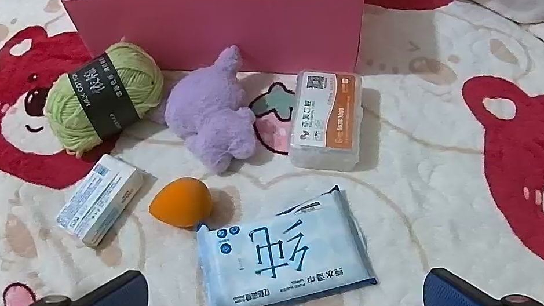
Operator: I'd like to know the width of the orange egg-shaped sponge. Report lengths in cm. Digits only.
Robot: 4.4
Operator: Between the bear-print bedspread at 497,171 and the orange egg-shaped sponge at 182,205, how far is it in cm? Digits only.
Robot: 27.0
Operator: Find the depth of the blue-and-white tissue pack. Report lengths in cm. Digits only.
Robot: 31.0
